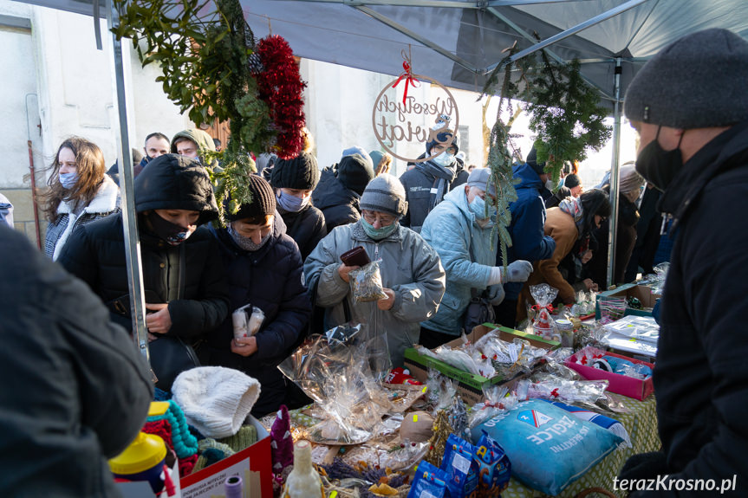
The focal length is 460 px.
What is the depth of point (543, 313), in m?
3.096
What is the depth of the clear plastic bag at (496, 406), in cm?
203.5
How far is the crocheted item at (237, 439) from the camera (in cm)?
142.4
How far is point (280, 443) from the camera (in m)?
1.499
